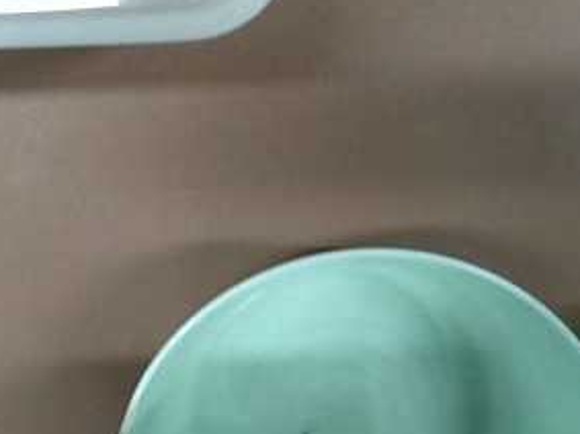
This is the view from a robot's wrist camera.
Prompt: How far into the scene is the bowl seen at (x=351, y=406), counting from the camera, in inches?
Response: 8.8 in

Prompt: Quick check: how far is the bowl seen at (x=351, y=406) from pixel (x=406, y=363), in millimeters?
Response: 19 mm

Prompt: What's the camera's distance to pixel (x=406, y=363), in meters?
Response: 0.222 m

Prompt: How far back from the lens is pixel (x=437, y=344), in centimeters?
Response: 22.1 cm

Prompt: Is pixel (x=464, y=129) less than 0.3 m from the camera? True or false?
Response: True

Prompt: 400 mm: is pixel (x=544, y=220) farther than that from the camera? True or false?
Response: False

